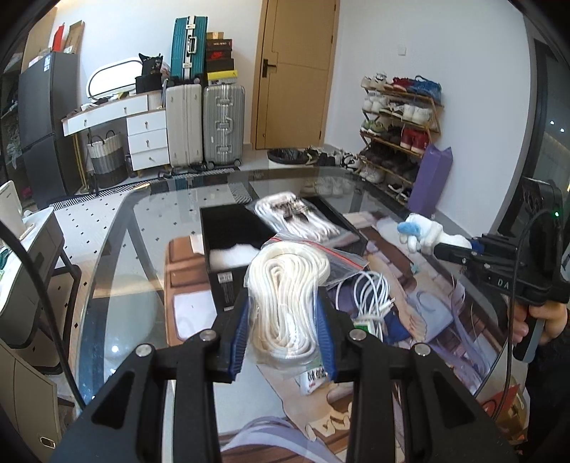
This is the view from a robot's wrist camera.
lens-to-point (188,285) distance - 0.25 meters.
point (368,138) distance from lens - 1.66 meters.
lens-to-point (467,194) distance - 1.13 meters.
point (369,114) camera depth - 1.70 meters.
